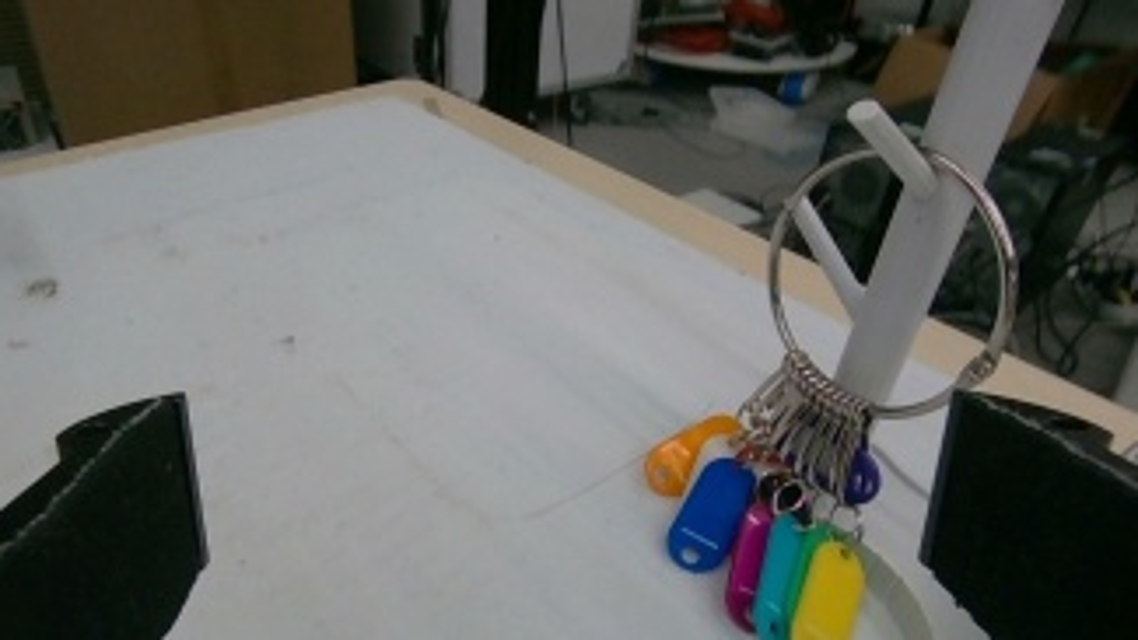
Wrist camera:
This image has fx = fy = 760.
Question: Tell me if the blue tag at (x=712, y=505) would slide into a 4.7 centimetres opening without touching the sides.
Answer: Yes

Question: Which is the far one, the white post stand at (x=992, y=103) or the blue tag at (x=712, y=505)?
Answer: The blue tag

Question: Length of the blue tag at (x=712, y=505) in cm?
Answer: 5 centimetres

